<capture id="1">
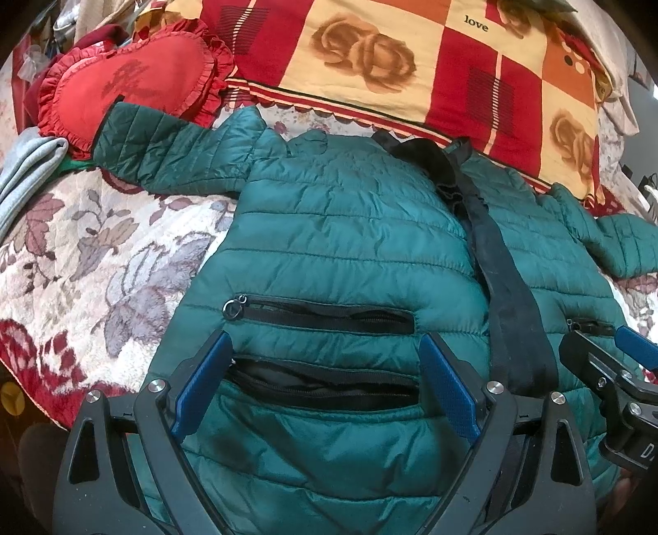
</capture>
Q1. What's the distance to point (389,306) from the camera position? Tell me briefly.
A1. Point (389,306) is at a depth of 150 mm.

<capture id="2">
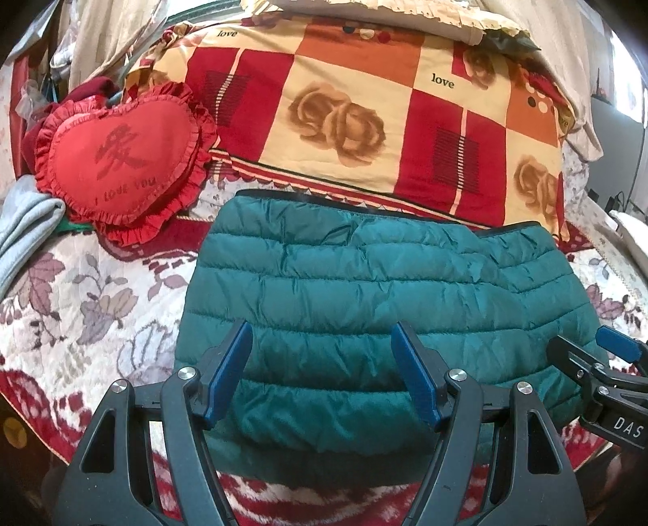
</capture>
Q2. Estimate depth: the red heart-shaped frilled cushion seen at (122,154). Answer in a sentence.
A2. The red heart-shaped frilled cushion seen at (122,154) appears at a camera distance of 339 mm.

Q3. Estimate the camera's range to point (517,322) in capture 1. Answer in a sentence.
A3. In camera coordinates, point (517,322) in capture 1 has a depth of 137 mm.

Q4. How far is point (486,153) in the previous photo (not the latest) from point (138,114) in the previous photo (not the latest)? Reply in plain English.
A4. Straight-line distance, point (486,153) in the previous photo (not the latest) to point (138,114) in the previous photo (not the latest): 631 mm.

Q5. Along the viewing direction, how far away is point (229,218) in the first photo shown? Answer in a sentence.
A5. In camera coordinates, point (229,218) in the first photo shown has a depth of 256 mm.

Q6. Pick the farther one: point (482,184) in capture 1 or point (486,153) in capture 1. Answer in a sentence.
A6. Of point (482,184) in capture 1 and point (486,153) in capture 1, the camera is farther from point (486,153) in capture 1.

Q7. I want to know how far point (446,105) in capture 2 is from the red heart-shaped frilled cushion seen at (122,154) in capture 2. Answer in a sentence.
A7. A string stretched from point (446,105) in capture 2 to the red heart-shaped frilled cushion seen at (122,154) in capture 2 would measure 689 mm.

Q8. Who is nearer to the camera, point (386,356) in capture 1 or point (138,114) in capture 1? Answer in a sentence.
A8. Of point (386,356) in capture 1 and point (138,114) in capture 1, nearest the camera position is point (386,356) in capture 1.

